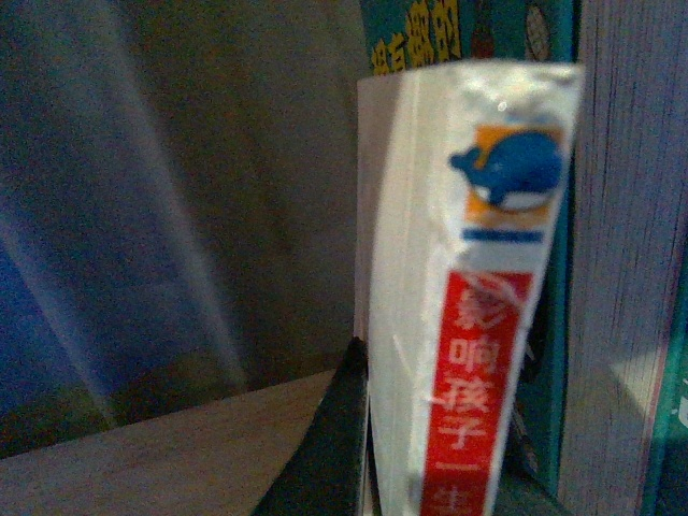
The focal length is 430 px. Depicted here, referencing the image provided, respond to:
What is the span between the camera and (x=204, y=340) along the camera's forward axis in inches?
16.57

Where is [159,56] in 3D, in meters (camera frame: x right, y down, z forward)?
(-0.139, -0.156, 0.321)

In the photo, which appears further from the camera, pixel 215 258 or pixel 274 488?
pixel 215 258

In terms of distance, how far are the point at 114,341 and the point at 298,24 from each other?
0.325 metres

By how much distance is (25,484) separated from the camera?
0.309m

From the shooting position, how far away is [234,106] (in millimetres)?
349

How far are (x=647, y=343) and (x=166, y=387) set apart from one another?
42.3 centimetres

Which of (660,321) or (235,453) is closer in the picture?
(660,321)

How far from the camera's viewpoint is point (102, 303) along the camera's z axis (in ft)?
1.265

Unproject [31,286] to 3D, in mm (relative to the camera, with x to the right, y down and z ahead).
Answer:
(-267, 20, 363)

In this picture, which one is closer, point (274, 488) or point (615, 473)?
point (274, 488)

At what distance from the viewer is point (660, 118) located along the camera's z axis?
0.085 m

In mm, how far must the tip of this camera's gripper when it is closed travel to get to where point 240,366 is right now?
361

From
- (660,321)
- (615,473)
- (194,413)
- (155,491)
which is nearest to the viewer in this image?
(660,321)

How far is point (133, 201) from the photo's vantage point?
1.168 ft

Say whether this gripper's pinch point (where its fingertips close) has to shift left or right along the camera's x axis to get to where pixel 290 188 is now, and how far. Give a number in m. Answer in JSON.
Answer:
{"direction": "left", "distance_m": 0.056}

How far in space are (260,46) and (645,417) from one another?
34.1 centimetres

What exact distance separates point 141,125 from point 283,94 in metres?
0.115

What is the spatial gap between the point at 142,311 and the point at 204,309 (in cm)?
5.6

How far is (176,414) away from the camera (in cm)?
34.7

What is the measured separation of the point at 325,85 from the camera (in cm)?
35.7

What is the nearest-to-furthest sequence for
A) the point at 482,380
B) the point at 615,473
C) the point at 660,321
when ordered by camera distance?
the point at 482,380 < the point at 660,321 < the point at 615,473

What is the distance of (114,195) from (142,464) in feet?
0.691

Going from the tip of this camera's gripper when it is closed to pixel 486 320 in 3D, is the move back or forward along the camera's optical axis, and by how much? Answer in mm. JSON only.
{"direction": "back", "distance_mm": 46}

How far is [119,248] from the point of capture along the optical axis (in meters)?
0.370

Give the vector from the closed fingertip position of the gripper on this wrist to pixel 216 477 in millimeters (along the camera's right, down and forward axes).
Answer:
(-92, 119, 177)

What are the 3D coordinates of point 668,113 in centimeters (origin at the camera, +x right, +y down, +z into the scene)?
(6.5, -3.0, 8.5)
